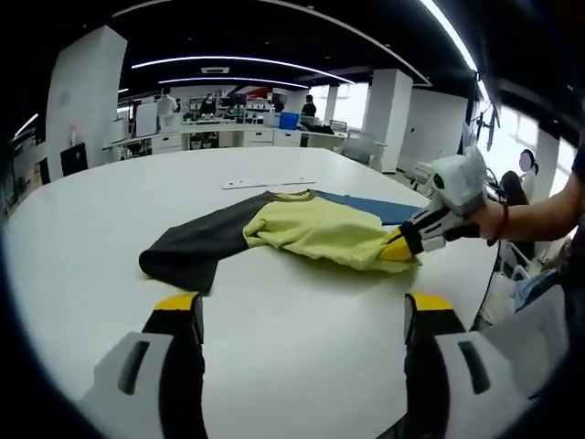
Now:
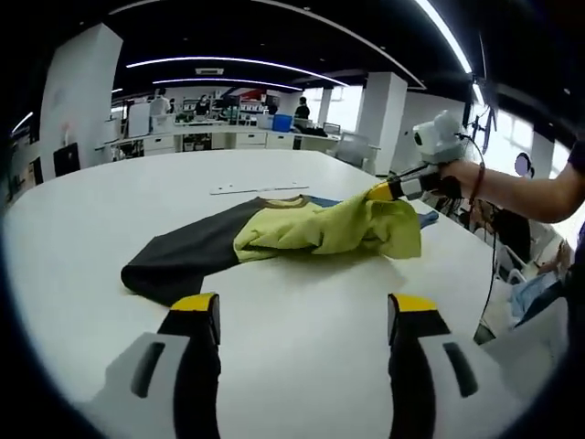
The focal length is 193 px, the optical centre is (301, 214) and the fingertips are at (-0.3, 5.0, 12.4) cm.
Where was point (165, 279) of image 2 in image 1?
[181, 264]
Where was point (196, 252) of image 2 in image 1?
[209, 240]
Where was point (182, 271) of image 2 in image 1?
[197, 256]
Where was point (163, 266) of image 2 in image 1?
[179, 251]
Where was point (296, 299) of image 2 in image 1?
[306, 290]
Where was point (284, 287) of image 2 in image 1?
[294, 276]
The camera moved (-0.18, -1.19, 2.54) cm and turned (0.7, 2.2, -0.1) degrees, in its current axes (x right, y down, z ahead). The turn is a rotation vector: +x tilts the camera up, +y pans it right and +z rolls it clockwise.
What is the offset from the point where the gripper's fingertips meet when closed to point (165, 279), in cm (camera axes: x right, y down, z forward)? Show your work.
In image 1: (181, 264)
Lens distortion: too large to triangulate
Depth by eye ~ 19.4 cm
Right of the camera ~ -17.6 cm
Down from the camera ~ 8.4 cm
From the fingertips = (right, down, depth) - fingertips = (-17.6, 8.4, 19.4) - (-0.3, 5.0, 12.4) = (-17.3, 3.4, 7.0) cm
Would the fingertips close on that exact spot? no
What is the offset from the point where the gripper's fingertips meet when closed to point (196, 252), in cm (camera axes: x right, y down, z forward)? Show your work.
In image 1: (209, 240)
Lens distortion: too large to triangulate
Depth by eye ~ 25.6 cm
Right of the camera ~ -15.9 cm
Down from the camera ~ 5.8 cm
From the fingertips = (right, down, depth) - fingertips = (-15.9, 5.8, 25.6) - (-0.3, 5.0, 12.4) = (-15.6, 0.8, 13.2) cm
Would the fingertips close on that exact spot? no
